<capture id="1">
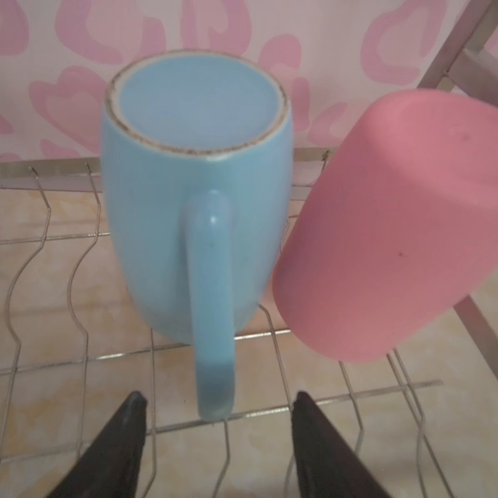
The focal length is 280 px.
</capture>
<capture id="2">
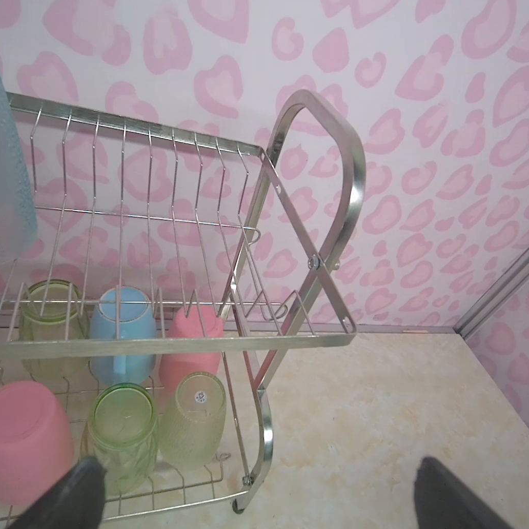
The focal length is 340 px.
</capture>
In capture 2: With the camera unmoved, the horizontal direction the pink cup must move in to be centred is right.
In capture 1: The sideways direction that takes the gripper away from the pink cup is left.
